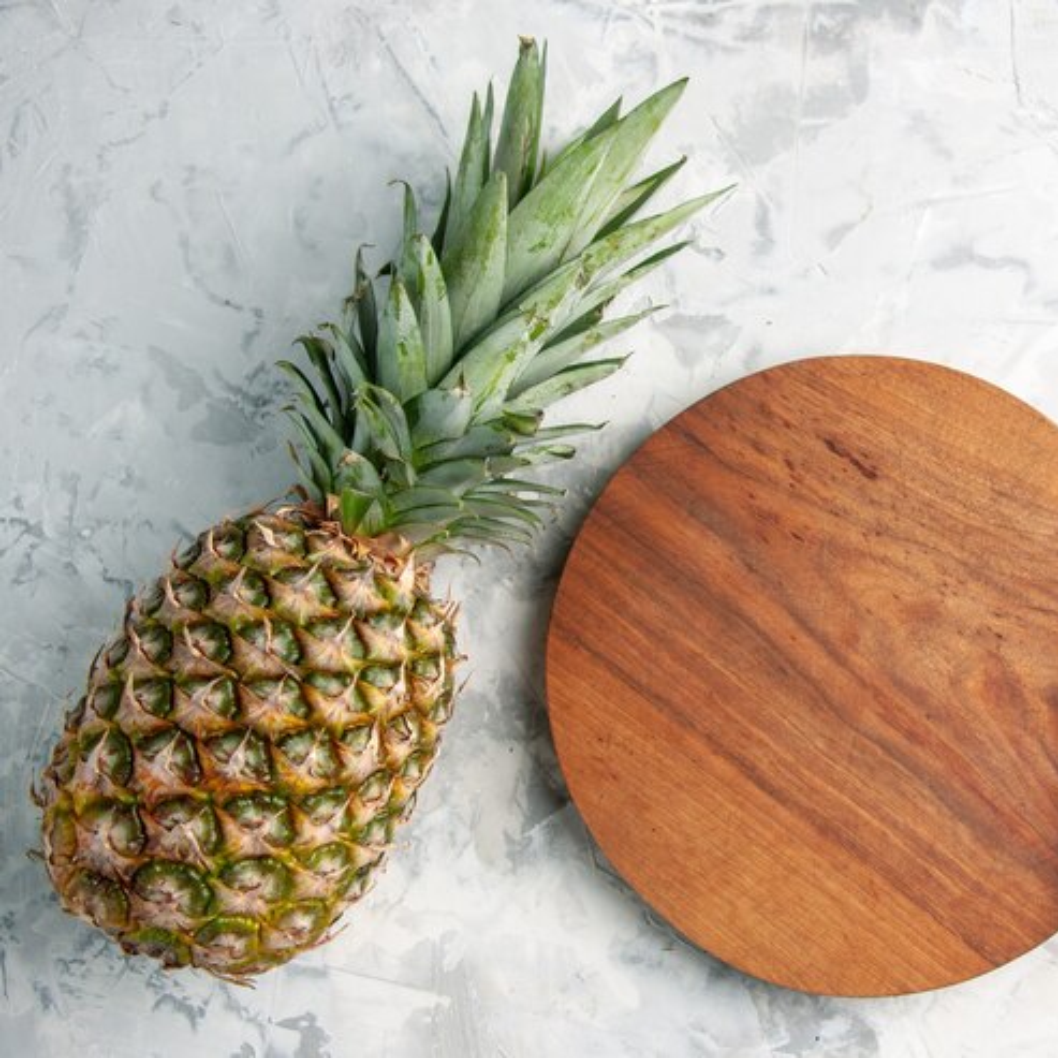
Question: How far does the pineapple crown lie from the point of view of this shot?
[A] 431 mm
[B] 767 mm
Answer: [B] 767 mm

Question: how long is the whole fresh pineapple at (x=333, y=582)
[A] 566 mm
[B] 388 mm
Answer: [B] 388 mm

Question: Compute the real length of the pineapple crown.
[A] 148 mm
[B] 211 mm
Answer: [B] 211 mm

